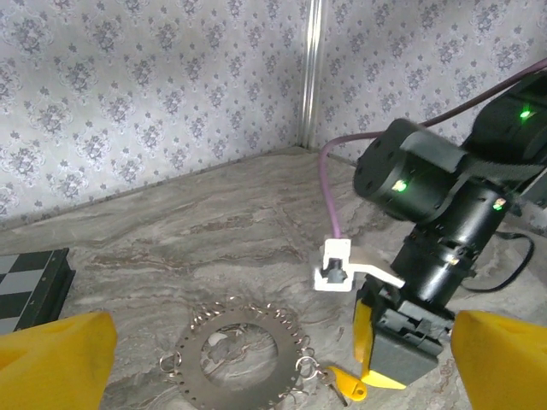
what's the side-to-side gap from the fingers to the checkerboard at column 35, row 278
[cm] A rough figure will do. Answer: Just about 30 centimetres to the left.
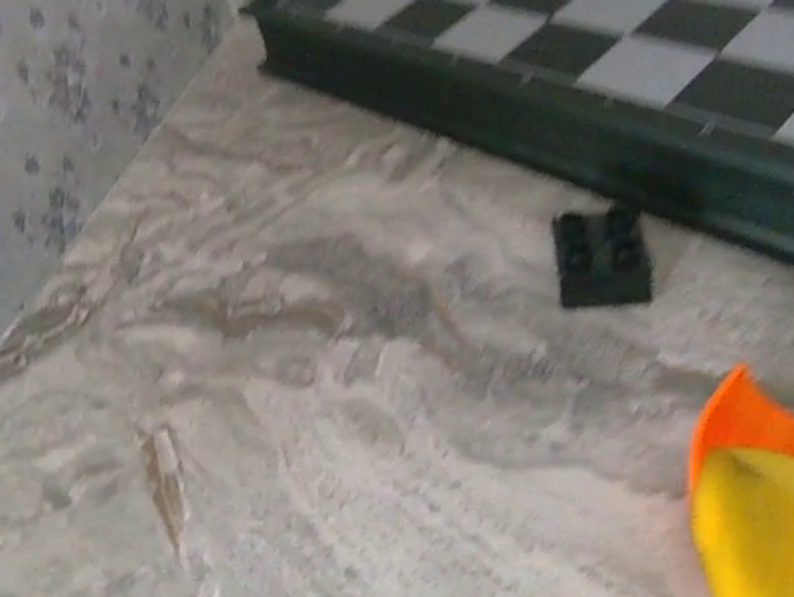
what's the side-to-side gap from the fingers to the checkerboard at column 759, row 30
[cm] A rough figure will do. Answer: Just about 19 centimetres to the right.
